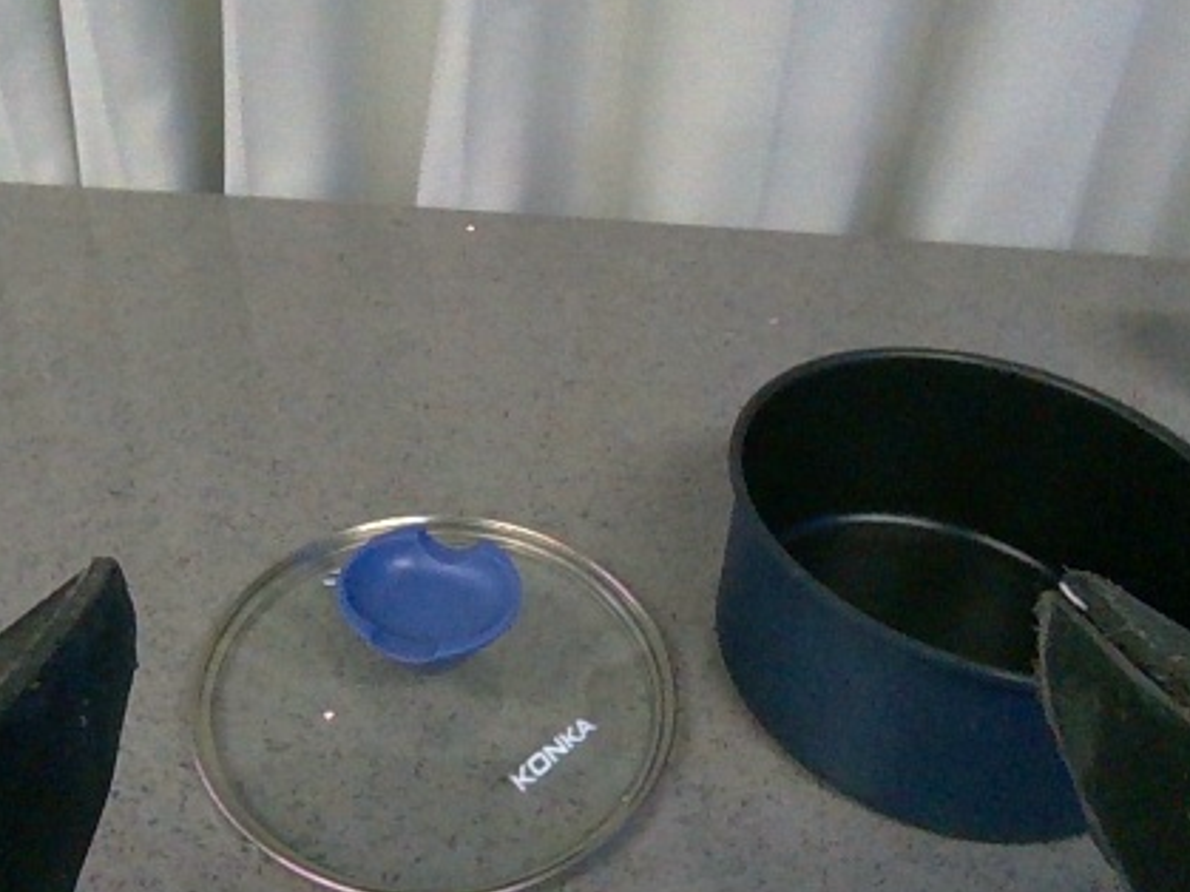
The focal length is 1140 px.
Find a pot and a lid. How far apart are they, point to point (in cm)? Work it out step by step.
Pot: pixel (986, 580), depth ≈ 45.1 cm
Lid: pixel (433, 708), depth ≈ 39.6 cm
Difference in the image plane ≈ 22.2 cm
Depth difference = 45.1 - 39.6 = 5.5 cm
Straight-line distance = sqrt(difference in the image plane^2 + depth difference^2) = sqrt(22.2^2 + 5.5^2) = 22.9 cm
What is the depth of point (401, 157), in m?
0.75
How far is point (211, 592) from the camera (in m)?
0.44
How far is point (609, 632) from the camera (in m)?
0.43
